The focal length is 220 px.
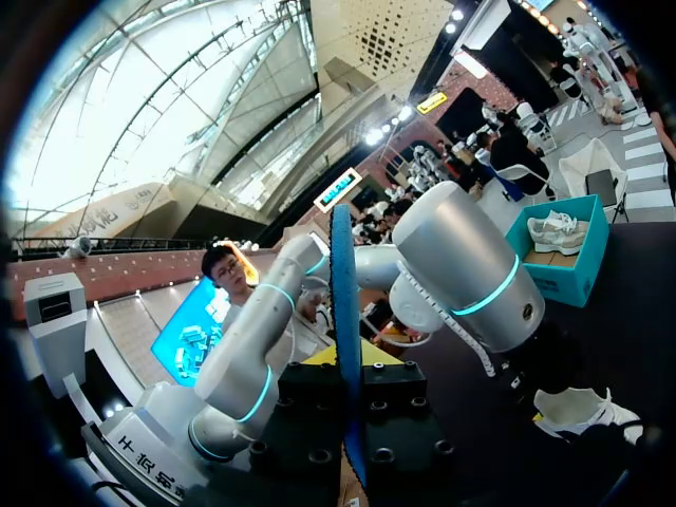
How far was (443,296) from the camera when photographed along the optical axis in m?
0.211

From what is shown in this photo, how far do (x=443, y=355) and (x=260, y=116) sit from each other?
5979 millimetres

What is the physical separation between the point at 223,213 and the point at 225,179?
0.954 metres

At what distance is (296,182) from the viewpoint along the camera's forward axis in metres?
6.606

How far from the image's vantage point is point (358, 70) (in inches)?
180.44

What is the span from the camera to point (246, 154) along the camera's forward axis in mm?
4883

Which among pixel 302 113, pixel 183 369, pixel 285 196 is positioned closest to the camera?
pixel 183 369

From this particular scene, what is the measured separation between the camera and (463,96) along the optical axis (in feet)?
14.910

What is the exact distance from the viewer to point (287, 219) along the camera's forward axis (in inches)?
285.16

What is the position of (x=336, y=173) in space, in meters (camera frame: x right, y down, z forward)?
(-0.586, -2.940, 7.179)

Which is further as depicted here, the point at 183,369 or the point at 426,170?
the point at 426,170

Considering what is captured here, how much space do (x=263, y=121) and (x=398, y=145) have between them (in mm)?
3901

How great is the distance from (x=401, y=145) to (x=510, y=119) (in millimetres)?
3614

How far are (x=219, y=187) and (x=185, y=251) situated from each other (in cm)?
236.9

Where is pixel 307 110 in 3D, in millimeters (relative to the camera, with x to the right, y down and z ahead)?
(-1294, -4238, 5179)

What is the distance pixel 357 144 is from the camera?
21.900 feet

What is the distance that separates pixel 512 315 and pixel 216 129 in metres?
5.646

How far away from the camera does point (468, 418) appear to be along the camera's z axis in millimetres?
402

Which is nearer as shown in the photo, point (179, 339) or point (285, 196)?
point (179, 339)

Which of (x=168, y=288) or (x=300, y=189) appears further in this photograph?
(x=300, y=189)

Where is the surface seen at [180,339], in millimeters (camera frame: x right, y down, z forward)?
(-1304, 598, 1215)

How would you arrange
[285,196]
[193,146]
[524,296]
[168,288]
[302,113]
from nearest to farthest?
[524,296] → [168,288] → [193,146] → [302,113] → [285,196]

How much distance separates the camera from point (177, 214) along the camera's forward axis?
12.992ft
